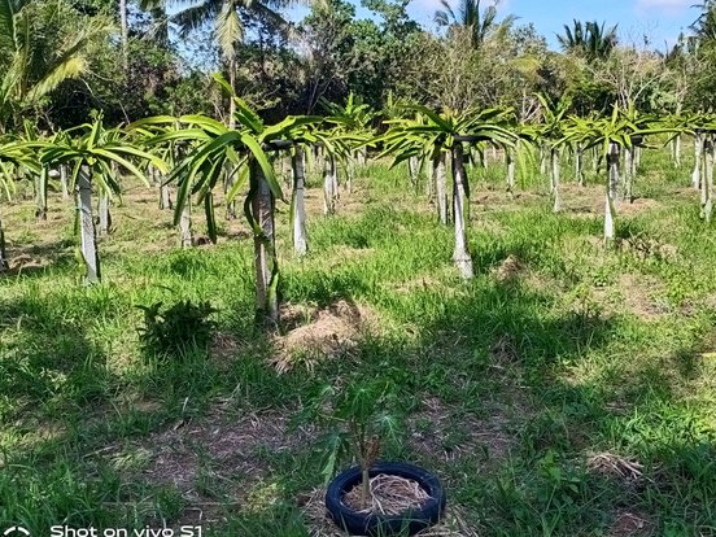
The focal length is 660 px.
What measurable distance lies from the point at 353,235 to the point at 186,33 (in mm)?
15319

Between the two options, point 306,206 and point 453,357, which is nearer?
point 453,357

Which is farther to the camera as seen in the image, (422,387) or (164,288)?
(164,288)

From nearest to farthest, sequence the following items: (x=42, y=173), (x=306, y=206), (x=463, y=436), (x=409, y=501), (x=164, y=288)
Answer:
(x=409, y=501), (x=463, y=436), (x=164, y=288), (x=42, y=173), (x=306, y=206)

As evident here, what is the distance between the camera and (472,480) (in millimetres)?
2758

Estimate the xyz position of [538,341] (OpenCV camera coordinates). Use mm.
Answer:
(1094, 441, 4006)

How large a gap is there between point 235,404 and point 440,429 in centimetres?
104

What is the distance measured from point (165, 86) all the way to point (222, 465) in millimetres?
19249

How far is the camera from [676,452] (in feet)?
9.31

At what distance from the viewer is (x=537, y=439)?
3.06 metres

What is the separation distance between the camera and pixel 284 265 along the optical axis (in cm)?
613

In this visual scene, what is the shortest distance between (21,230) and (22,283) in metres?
4.28

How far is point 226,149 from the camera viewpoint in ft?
12.1

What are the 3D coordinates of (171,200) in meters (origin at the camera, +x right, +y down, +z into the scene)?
(-3.64, -1.34, 13.02)

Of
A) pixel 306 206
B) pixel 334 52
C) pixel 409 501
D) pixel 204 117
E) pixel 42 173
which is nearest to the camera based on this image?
pixel 409 501

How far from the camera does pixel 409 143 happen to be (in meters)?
5.56

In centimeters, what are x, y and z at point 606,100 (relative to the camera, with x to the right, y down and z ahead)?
(881, -596, 2305)

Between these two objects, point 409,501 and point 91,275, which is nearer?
point 409,501

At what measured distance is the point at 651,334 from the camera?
424cm

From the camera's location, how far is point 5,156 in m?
5.93

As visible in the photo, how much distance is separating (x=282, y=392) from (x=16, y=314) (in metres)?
2.39

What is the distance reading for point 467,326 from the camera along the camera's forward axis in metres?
4.23

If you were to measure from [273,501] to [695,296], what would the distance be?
3.74 meters
